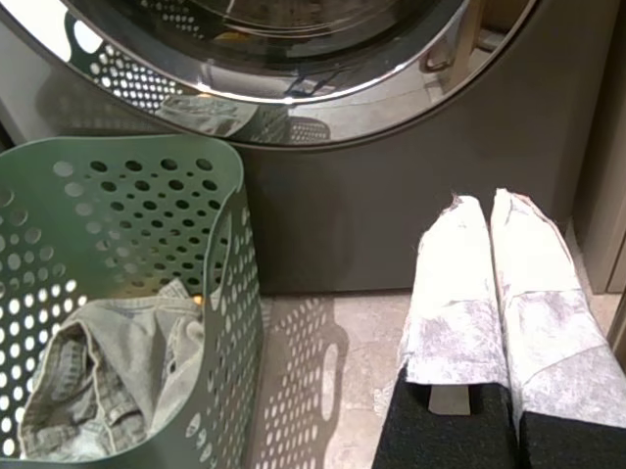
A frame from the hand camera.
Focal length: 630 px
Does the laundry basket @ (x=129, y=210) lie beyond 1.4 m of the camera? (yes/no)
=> No.
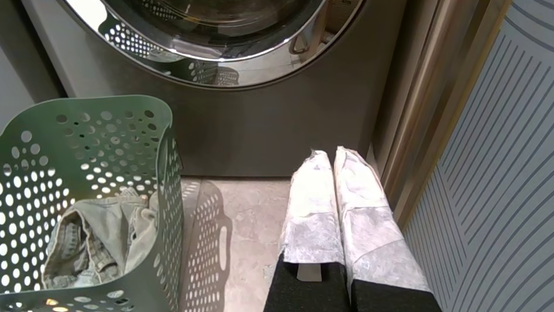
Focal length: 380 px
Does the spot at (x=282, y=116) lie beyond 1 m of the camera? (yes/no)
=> No.
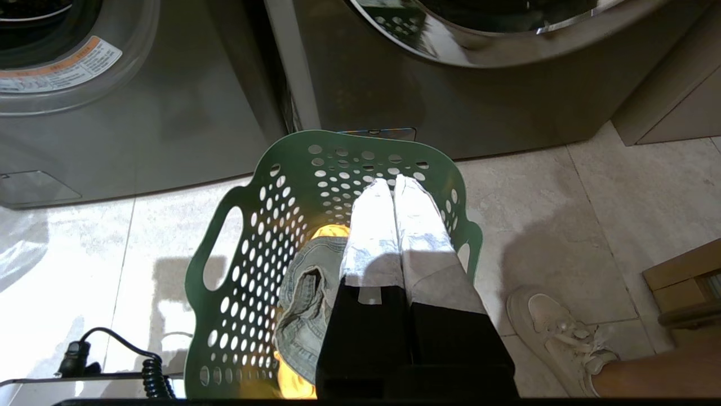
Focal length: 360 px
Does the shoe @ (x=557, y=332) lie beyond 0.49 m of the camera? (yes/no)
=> Yes.
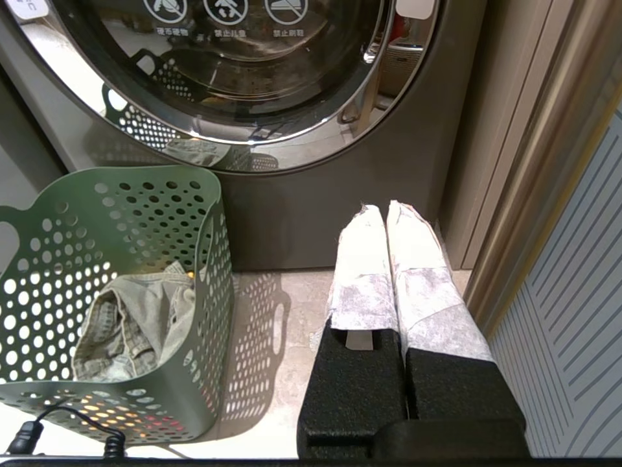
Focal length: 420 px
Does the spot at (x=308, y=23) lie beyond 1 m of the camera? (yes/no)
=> No.
